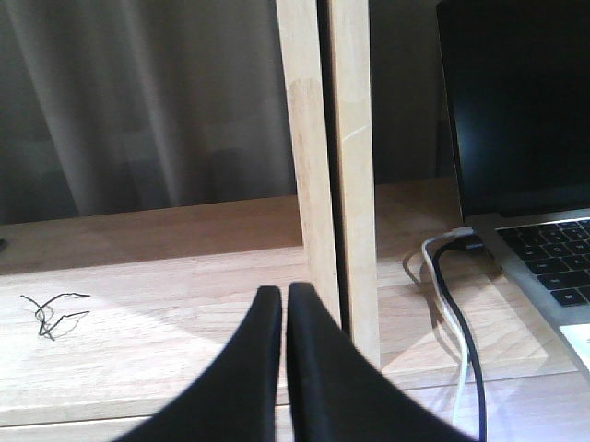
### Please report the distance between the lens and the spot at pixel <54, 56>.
570 mm

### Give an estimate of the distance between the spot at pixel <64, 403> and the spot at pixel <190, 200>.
373 mm

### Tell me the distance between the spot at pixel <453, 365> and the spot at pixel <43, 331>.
326 mm

